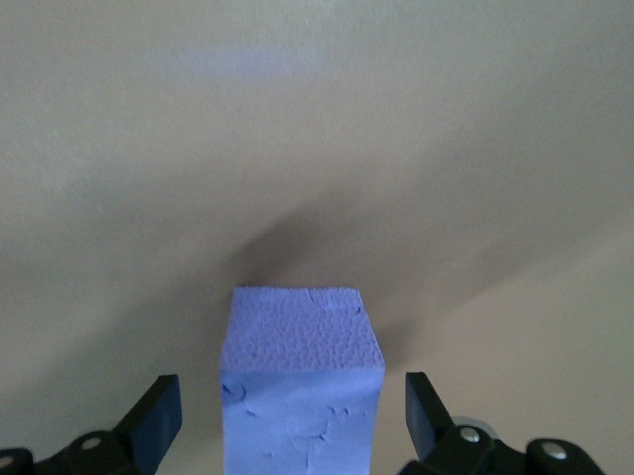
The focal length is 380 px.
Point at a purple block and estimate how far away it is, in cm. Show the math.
Position in the image: (302, 366)
Opposite edges: (221, 380), (382, 380)
Size in the image = 382 − 221 = 161 px
True size ≈ 5.4 cm
Depth = focal length × true size / size in the image = 380 × 5.4 / 161 = 12.7 cm
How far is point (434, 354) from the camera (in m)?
0.209
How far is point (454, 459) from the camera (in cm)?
9.4
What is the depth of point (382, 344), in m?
0.202
